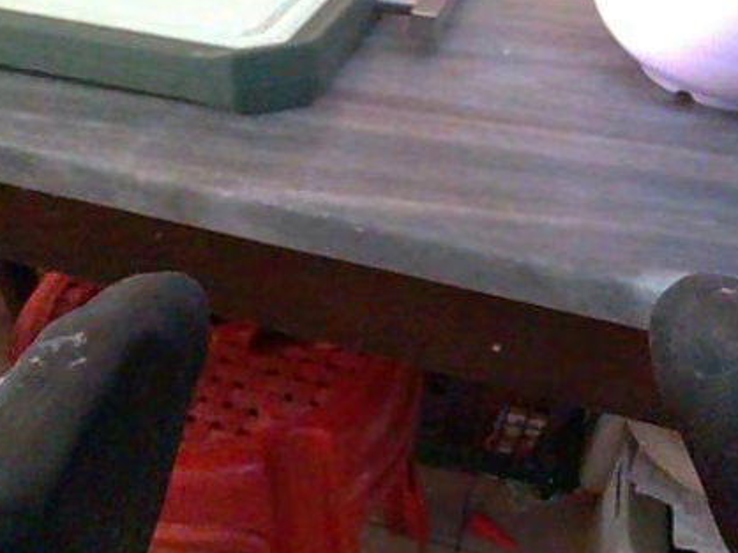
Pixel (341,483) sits 50.1 centimeters from the camera.
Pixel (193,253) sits 24.6 centimeters from the camera.
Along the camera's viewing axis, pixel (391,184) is 22.3 centimeters out.
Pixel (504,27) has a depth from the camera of 32.7 centimeters.
